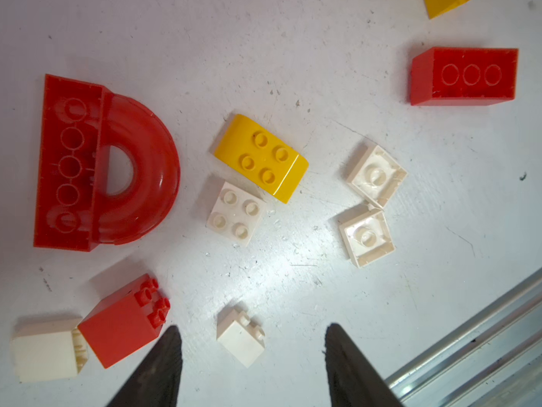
Tell me which of the surface at (x=472, y=100) and the surface at (x=116, y=321) sits nearer to the lens. surface at (x=116, y=321)
Find the distance between the surface at (x=192, y=9) and the camera. [m] 0.164
What depth would a depth sensor at the camera report for the surface at (x=442, y=316)? [m] 0.229
How far does the surface at (x=472, y=100) sit from the surface at (x=177, y=35)? [m] 0.204
camera to the surface at (x=197, y=106) distance pls
[m] 0.173
what is distance of the surface at (x=9, y=78) to the camera
[m] 0.149
how far between the surface at (x=442, y=316) and the surface at (x=197, y=106)
[m] 0.250
What distance is the surface at (x=177, y=35) from the camera at? [m] 0.164
